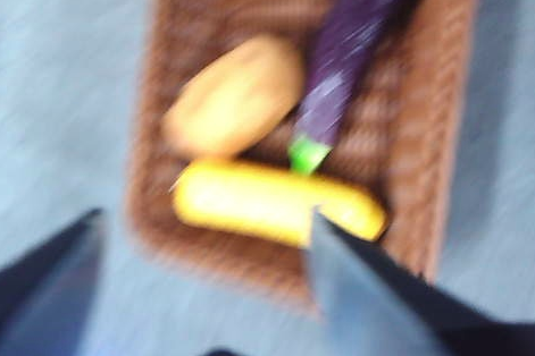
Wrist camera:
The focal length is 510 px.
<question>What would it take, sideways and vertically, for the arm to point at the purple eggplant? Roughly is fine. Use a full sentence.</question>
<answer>Lining up the fingers on the purple eggplant means moving them 9 centimeters right and 1 centimeter up.</answer>
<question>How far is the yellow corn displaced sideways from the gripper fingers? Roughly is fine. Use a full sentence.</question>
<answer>To line the gripper up with the yellow corn, it needs to move 4 centimeters right.</answer>
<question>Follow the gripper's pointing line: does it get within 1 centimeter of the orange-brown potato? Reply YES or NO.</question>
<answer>NO</answer>
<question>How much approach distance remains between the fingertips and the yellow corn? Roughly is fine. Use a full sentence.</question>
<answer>Moving straight along its axis, the tool tip reaches the level of the yellow corn after 16 centimeters.</answer>
